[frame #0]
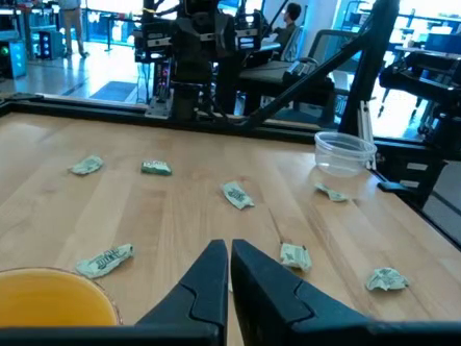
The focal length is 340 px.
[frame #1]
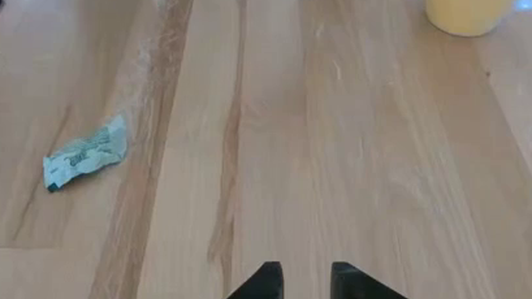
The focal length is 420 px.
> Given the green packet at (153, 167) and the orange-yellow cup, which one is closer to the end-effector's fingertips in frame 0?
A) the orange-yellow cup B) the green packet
A)
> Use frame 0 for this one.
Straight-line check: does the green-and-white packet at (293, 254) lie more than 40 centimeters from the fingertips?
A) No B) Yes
A)
